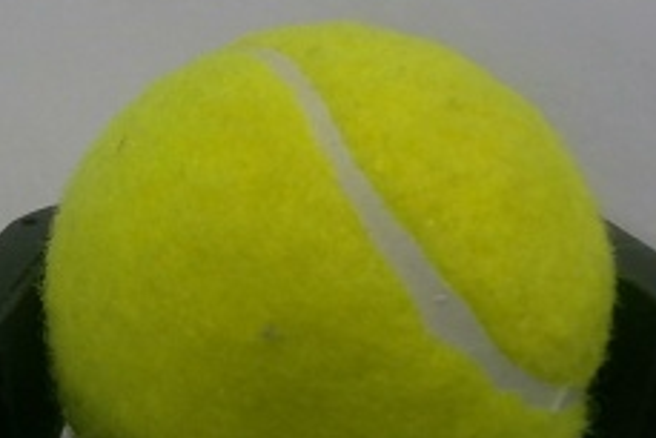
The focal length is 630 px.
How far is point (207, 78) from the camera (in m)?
0.070
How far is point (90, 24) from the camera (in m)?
0.160
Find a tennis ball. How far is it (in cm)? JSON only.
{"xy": [328, 290], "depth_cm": 5.8}
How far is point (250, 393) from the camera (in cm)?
6.0
